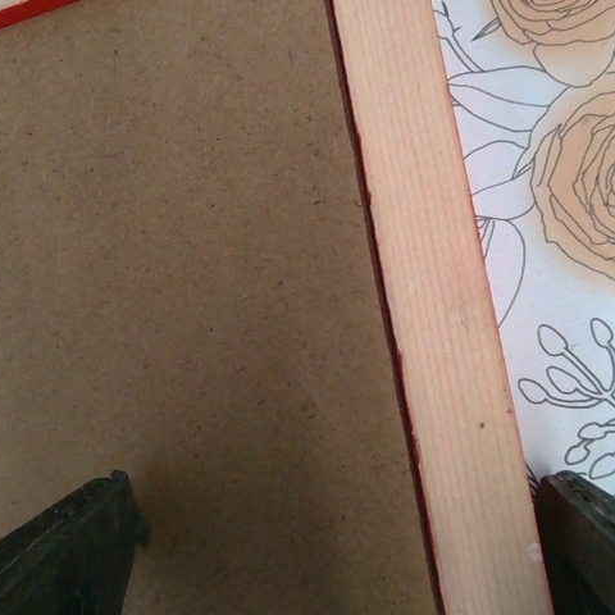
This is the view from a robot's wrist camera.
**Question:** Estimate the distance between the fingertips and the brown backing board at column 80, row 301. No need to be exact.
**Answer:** 7 centimetres

